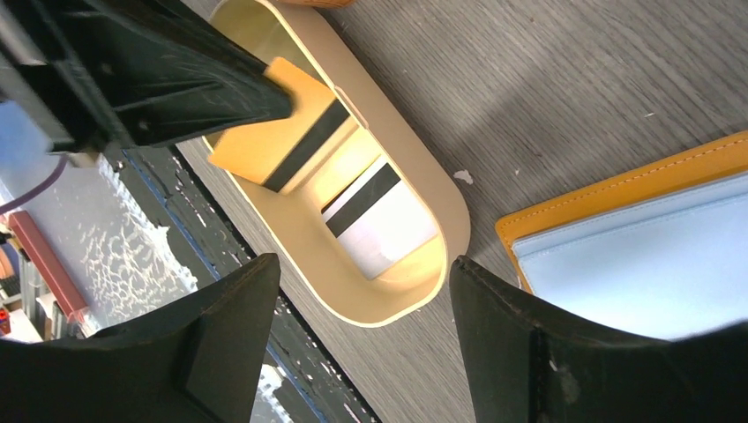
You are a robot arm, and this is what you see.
**Question:** For alignment with the orange wallet at [715, 160], is a rightward move of the end effector required? Write 1 for yes and 0 for no.
**Answer:** 1

**Question:** How far forward of the tool tip is the orange wallet at [715, 160], along the tool axis? Roughly is fine. Tell me briefly.
**Answer:** Still 0.02 meters.

